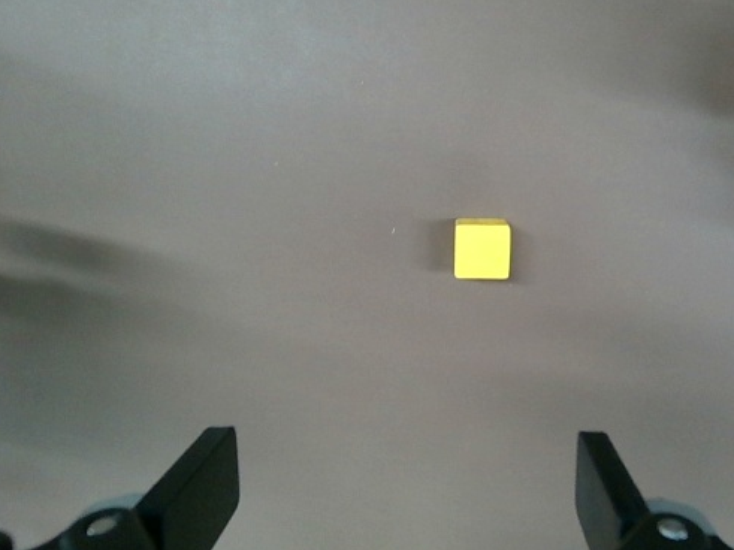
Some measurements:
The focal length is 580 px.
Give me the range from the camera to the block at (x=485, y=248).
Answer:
52 centimetres
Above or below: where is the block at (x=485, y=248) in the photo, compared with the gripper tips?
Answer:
Above
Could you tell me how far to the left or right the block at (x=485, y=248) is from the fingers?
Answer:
Right 4 centimetres
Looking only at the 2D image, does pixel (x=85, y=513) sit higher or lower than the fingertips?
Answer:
Lower
